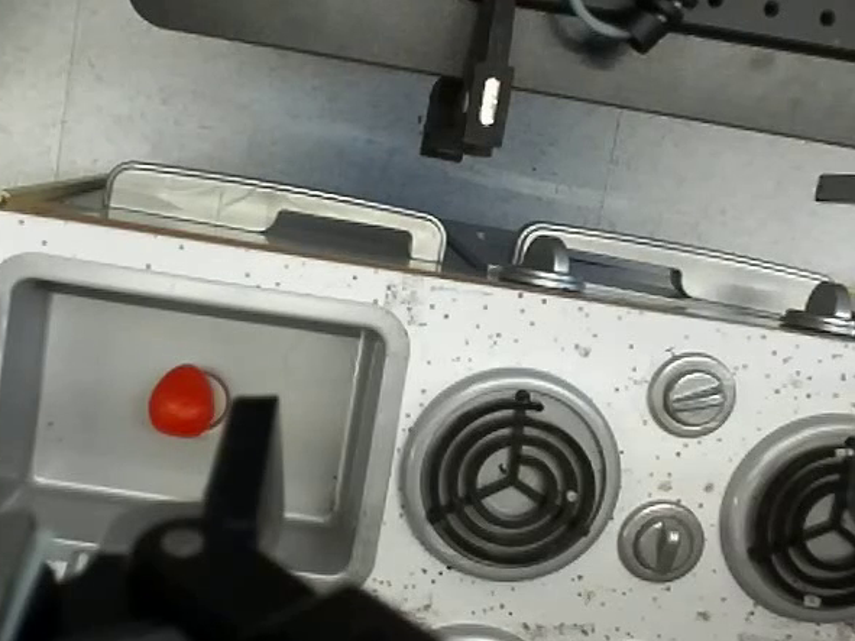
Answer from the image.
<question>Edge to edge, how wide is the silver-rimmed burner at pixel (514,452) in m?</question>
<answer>0.13 metres.</answer>
